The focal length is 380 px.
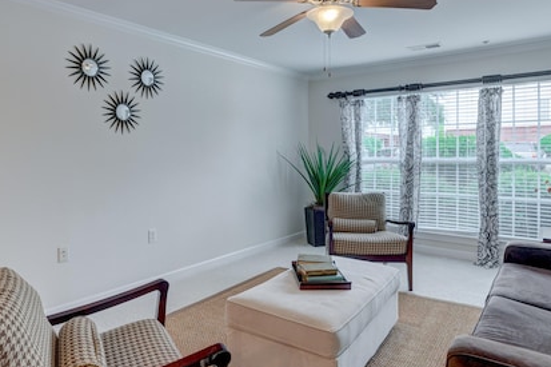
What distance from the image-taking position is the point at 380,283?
2487 millimetres

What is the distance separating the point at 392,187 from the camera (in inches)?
204

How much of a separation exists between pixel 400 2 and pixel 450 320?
2.33 m

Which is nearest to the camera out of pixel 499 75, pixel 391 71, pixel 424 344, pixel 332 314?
pixel 332 314

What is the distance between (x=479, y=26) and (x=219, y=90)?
107 inches

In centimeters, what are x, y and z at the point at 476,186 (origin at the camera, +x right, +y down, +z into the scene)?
(240, 2, 458)

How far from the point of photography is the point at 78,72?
9.87 feet

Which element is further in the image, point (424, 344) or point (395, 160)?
point (395, 160)

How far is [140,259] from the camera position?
358cm

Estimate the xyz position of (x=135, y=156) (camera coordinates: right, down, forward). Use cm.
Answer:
(-131, -26, 348)

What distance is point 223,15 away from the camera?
306 centimetres

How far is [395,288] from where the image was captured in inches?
105

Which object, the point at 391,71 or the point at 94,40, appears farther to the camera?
the point at 391,71

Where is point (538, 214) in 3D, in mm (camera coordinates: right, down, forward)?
(2886, 322, 4254)

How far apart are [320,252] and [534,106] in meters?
2.94

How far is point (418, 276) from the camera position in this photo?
157 inches

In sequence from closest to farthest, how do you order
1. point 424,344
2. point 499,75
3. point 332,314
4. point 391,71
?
point 332,314
point 424,344
point 499,75
point 391,71

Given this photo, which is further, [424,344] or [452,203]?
[452,203]

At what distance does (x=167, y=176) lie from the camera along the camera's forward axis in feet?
12.4

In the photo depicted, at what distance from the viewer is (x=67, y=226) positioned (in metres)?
3.03

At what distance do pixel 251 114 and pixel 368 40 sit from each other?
1.67 meters

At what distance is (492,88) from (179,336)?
13.5 feet

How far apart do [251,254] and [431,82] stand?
3.13 metres
